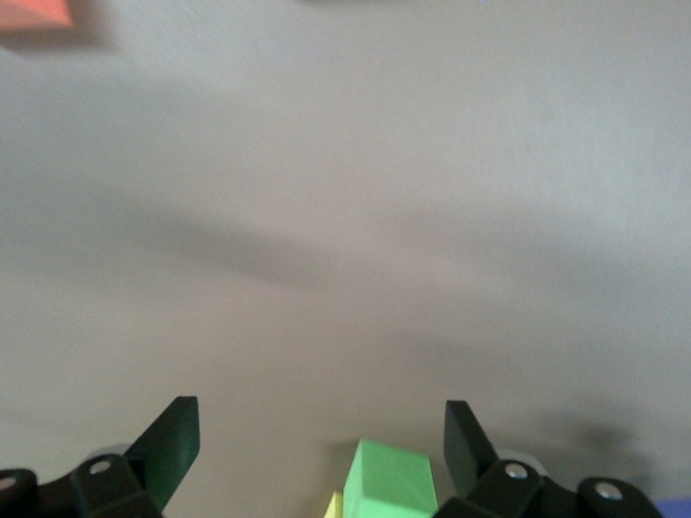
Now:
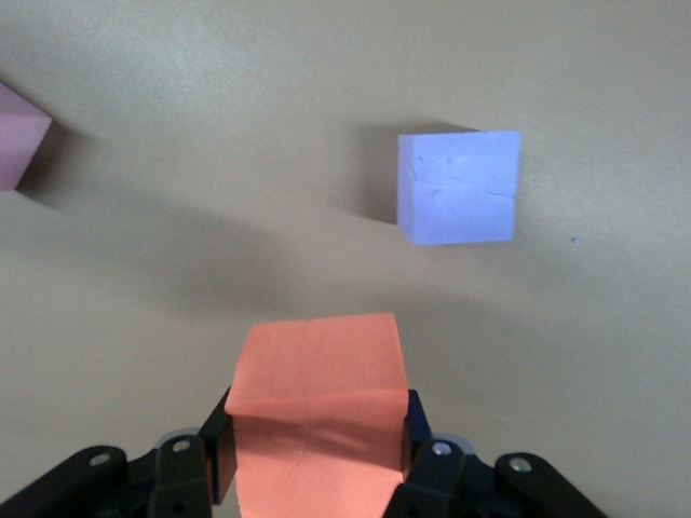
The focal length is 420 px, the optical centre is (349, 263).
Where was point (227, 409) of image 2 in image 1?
on the gripper
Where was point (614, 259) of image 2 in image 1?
[531, 24]
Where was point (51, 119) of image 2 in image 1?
out of view
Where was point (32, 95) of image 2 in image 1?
out of view
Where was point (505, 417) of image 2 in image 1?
[415, 240]
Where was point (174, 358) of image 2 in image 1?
[30, 167]
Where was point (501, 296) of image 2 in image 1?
[395, 77]
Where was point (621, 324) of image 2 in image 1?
[545, 114]
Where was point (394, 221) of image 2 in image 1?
out of view
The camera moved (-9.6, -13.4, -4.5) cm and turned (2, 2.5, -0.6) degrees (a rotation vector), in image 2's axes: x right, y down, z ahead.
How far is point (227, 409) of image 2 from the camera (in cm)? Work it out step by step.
Same point in image 1: it moves with the camera, so can't triangulate
Depth ~ 13.7 cm
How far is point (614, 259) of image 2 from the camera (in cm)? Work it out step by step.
Same point in image 1: (531, 24)
Lens distortion: small
Without the rotation = (531, 24) rotated by (-2, -2.5, 0.6) degrees = (509, 49)
Parallax in y = 49 - 259 = -210 px
Pixels from centre = 49 - 263 = -214 px
Depth = (focal length * move down - pixels from centre * move ahead) / parallax = (420 * (-13.4) - (-214) * (-4.5)) / (-210) = (-5628 - 963) / (-210) = -6591 / (-210) = 31.4 cm
